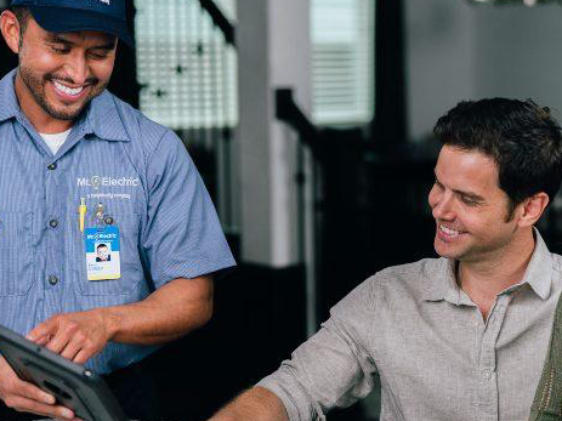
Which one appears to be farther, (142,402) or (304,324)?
(304,324)

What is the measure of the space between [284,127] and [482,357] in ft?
10.8

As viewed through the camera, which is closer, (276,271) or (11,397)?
(11,397)

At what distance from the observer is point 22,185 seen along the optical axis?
2.37 m

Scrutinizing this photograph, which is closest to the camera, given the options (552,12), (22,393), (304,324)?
(22,393)

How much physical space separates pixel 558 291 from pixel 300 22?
11.1ft

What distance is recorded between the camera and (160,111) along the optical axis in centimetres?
680

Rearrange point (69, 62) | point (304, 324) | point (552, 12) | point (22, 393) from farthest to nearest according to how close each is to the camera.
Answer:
point (552, 12) > point (304, 324) > point (69, 62) > point (22, 393)

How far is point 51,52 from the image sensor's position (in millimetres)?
2276

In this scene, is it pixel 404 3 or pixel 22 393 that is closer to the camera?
pixel 22 393

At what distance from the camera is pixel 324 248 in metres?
5.42

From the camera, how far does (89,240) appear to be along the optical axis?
2373mm

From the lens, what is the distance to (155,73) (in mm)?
5521

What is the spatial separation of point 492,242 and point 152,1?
13.1 ft

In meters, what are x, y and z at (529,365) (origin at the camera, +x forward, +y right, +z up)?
(2.19, 0.49, -0.31)

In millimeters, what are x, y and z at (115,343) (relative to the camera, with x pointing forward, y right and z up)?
(2347, -343, -278)

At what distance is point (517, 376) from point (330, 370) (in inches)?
14.6

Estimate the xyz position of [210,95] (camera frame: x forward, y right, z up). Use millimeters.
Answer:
(6107, -377, 621)

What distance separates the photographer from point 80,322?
2.11 m

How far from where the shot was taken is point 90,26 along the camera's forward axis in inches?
88.4

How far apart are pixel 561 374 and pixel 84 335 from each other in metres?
0.86

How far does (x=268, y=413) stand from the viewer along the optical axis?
6.60 ft

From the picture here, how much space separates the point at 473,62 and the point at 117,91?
6.10m
